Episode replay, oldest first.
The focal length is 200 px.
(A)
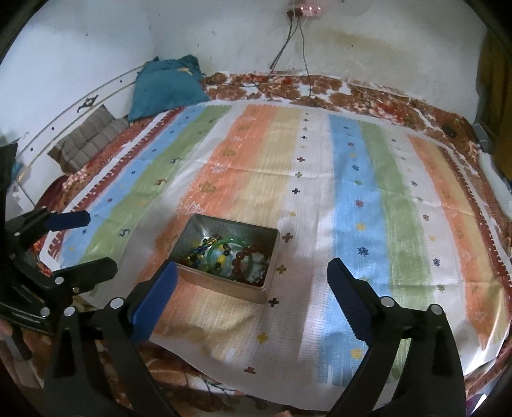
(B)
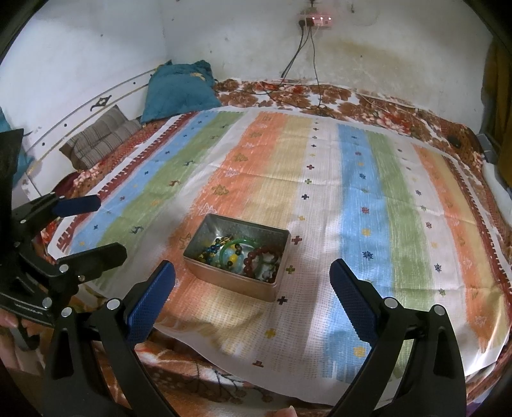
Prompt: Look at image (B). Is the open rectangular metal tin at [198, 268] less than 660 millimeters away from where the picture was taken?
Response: Yep.

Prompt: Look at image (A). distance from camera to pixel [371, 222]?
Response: 340 millimeters.

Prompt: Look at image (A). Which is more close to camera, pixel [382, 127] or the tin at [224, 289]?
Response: The tin at [224, 289].

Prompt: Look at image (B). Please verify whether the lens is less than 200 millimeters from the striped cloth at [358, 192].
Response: Nope.

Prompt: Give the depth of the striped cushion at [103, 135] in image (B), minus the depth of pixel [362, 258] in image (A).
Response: 335 millimeters.

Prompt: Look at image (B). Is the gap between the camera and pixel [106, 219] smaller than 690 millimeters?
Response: Yep.

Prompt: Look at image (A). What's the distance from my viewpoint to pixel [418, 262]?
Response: 270 millimeters.

